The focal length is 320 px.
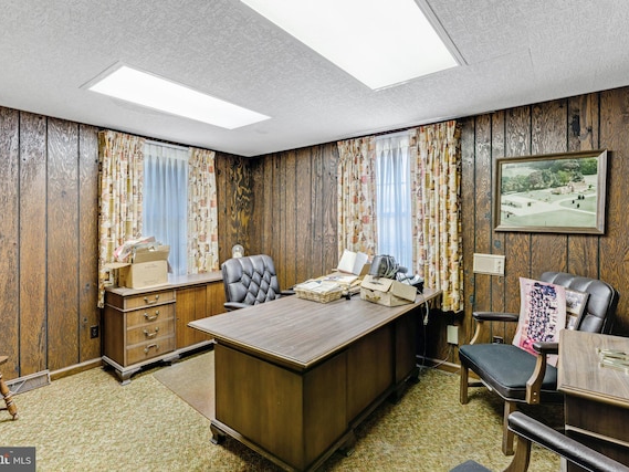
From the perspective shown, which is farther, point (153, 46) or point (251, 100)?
point (251, 100)

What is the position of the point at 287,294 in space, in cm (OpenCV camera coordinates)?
(-27, 59, 326)

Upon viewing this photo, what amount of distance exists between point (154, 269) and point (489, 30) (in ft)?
10.8

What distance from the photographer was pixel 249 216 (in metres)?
4.85

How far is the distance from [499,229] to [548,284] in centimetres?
63

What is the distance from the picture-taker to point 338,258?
3802mm

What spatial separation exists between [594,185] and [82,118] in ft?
14.3

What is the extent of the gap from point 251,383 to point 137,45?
6.56 ft

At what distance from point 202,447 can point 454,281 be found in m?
2.41

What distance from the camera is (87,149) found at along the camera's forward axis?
319cm

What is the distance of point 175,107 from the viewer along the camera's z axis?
113 inches

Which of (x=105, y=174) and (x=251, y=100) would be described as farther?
(x=105, y=174)

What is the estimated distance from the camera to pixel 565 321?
7.34 feet

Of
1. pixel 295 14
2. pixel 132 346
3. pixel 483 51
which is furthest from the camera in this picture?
pixel 132 346

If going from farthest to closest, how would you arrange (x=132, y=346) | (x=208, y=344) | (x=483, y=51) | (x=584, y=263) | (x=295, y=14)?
1. (x=208, y=344)
2. (x=132, y=346)
3. (x=584, y=263)
4. (x=483, y=51)
5. (x=295, y=14)

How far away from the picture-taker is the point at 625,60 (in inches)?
76.7

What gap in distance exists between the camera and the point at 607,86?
2.34 metres

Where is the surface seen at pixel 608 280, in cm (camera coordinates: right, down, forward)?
(221, 33, 244)

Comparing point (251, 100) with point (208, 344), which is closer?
point (251, 100)

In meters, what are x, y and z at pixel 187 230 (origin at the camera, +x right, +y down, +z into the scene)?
(-1.59, -0.07, 4.03)

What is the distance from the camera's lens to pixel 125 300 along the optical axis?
9.80 ft

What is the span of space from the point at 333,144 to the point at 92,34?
268cm

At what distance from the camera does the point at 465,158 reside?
3.03 m
